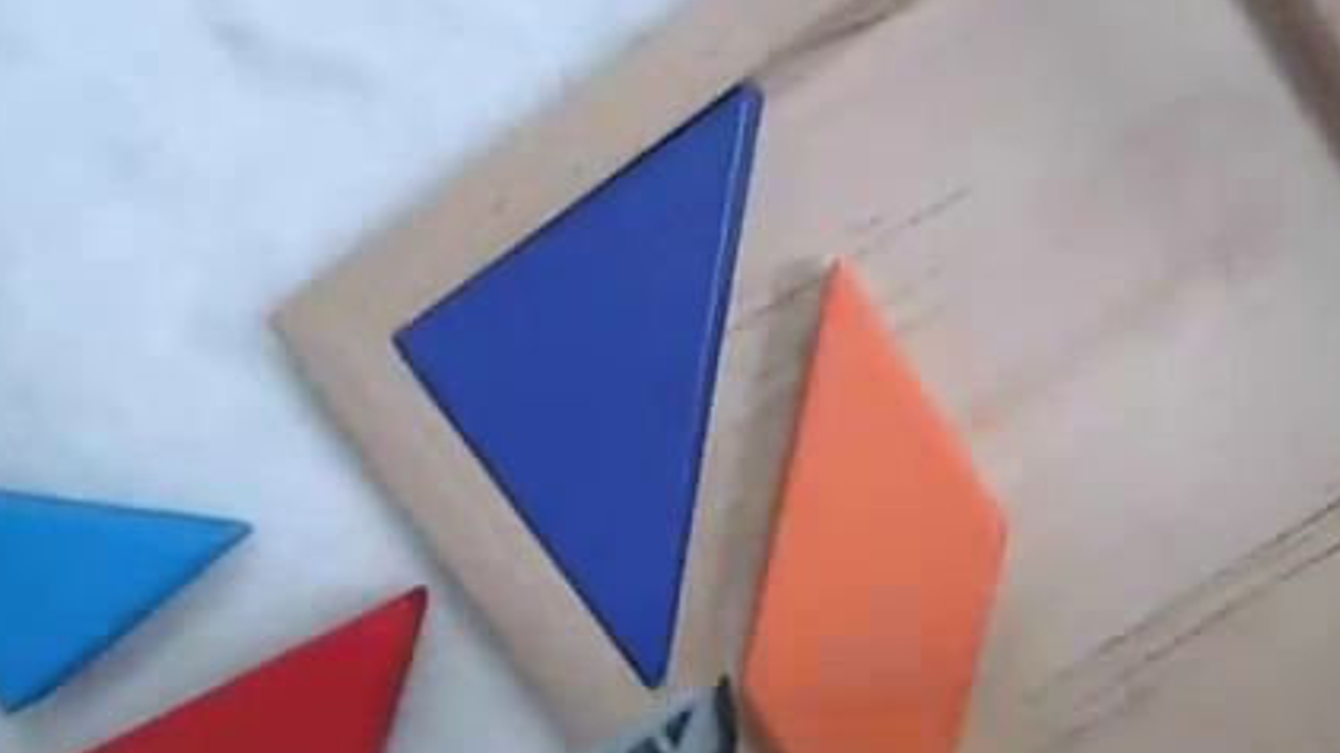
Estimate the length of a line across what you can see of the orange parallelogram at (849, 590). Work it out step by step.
Actual size ≈ 2.6 cm
Endpoints: (767, 572), (990, 621)
Size in the image = sqrt((990 - 767)^2 + (621 - 572)^2) = 228 px
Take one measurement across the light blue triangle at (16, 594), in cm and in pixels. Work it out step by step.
Actual size ≈ 2.5 cm
Endpoints: (2, 706), (29, 495)
Size in the image = sqrt((29 - 2)^2 + (706 - 495)^2) = 213 px
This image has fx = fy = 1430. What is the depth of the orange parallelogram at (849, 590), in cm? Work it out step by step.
Distance from the camera = focal length * actual size / size in the image = 1430 * 2.6 / 228 = 16.3 cm
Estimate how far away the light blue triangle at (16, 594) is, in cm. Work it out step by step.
Distance from the camera = focal length * actual size / size in the image = 1430 * 2.5 / 213 = 16.8 cm
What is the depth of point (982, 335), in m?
0.163
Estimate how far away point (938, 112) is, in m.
0.161
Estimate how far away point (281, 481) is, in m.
0.166
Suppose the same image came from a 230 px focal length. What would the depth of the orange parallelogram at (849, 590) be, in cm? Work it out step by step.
Distance from the camera = focal length * actual size / size in the image = 230 * 2.6 / 228 = 2.6 cm
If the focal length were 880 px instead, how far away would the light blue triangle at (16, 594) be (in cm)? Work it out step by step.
Distance from the camera = focal length * actual size / size in the image = 880 * 2.5 / 213 = 10.3 cm
